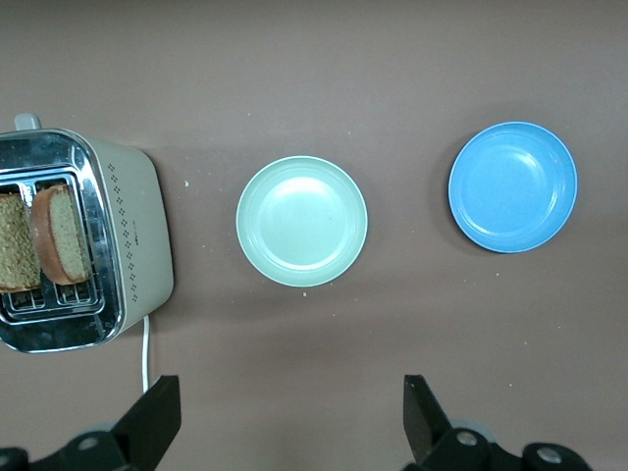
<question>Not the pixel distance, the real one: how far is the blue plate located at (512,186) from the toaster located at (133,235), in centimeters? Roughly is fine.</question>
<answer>Best guess: 55 centimeters.</answer>
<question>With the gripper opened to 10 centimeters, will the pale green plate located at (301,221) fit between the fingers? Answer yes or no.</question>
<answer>no</answer>
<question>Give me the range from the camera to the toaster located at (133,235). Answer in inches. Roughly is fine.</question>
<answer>It's about 18 inches away.</answer>
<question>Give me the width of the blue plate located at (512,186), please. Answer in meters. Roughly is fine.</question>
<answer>The blue plate located at (512,186): about 0.20 meters.</answer>
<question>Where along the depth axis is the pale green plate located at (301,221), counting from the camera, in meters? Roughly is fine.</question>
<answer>Maybe 0.59 meters.</answer>
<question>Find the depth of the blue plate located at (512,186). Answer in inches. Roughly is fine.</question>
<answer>That's 23 inches.</answer>
